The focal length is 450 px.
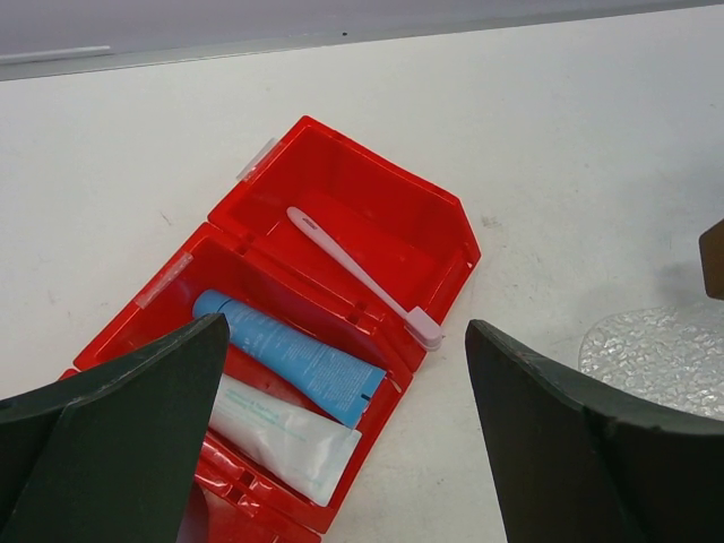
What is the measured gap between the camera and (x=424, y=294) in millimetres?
351

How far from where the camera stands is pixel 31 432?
6.3 cm

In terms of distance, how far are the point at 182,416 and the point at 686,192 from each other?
0.541 m

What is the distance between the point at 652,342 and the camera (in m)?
0.387

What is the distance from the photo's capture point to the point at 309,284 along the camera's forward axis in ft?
0.962

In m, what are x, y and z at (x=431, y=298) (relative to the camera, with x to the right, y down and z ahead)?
(0.054, 0.016, 0.334)

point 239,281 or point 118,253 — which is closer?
point 239,281

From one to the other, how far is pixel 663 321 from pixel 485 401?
1.186ft

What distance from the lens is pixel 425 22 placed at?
21.20 inches

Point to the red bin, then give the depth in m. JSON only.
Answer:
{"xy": [339, 181], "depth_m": 0.367}

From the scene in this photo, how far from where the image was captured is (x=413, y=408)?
343mm

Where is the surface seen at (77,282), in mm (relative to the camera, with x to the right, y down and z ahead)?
(-228, 5, 356)

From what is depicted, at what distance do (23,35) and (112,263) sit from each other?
0.288 meters

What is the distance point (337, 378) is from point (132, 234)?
8.73 inches

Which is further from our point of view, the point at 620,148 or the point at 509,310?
the point at 620,148

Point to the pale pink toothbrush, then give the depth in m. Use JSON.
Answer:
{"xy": [424, 327], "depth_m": 0.291}

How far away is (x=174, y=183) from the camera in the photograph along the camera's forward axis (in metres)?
0.403

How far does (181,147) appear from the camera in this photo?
42.1cm

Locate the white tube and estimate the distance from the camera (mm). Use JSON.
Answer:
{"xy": [282, 437], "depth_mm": 279}

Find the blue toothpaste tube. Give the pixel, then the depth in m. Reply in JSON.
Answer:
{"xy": [289, 356], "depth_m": 0.305}

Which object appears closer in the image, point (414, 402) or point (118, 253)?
point (414, 402)
